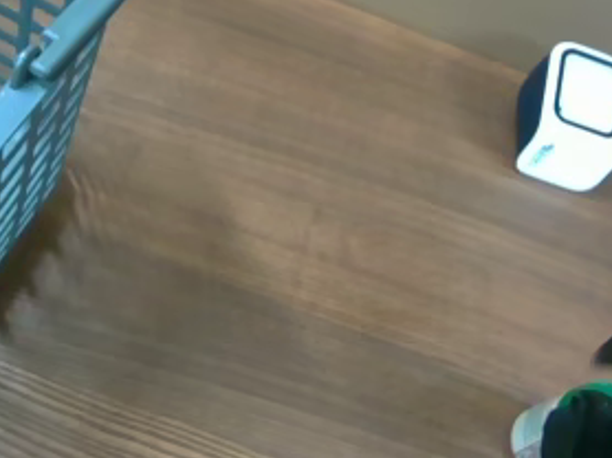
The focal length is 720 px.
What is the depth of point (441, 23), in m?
0.800
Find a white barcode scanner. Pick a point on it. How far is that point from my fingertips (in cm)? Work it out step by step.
Where the fingertips would meet: pixel (216, 430), depth ≈ 9.5 cm
White barcode scanner: pixel (575, 95), depth ≈ 70.1 cm
Forward = object depth - fingertip depth = 70.1 - 9.5 = 60.6 cm
Right of the fingertips ≈ 34.8 cm
Down from the fingertips ≈ -11.4 cm
Distance = sqrt(forward^2 + right^2 + down^2) = sqrt(60.6^2 + 34.8^2 + (-11.4)^2) = 70.8 cm
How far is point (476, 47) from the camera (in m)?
0.812
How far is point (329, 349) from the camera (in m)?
0.568
